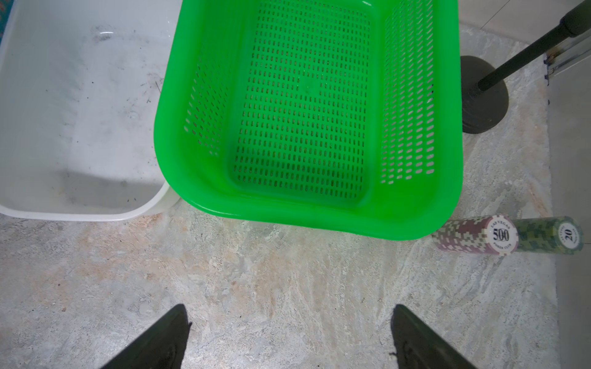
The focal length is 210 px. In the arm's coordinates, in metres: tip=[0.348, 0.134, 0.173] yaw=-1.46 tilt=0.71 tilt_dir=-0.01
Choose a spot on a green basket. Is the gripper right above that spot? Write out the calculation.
Green basket: pixel (303, 111)
Spot straight below the gripper: (273, 273)
Error right in the image ~ 0.036 m
Error up in the image ~ 0.196 m
Image right, in the arm's axes = (cos(yaw), sin(yaw)) = (cos(-1.46), sin(-1.46)) = (0.111, -0.994)
Image up, in the arm's axes = (-sin(yaw), cos(yaw)) = (0.994, 0.111)
Move = error right * image right + error up * image up = 0.036 * (0.111, -0.994) + 0.196 * (0.994, 0.111) = (0.199, -0.014) m
Goal = tip + move = (0.348, 0.134) + (0.199, -0.014) = (0.547, 0.120) m
Length of the move = sqrt(0.199**2 + (-0.014)**2) = 0.199 m
Lined up (within 0.02 m)? 0.199 >= 0.02, so no
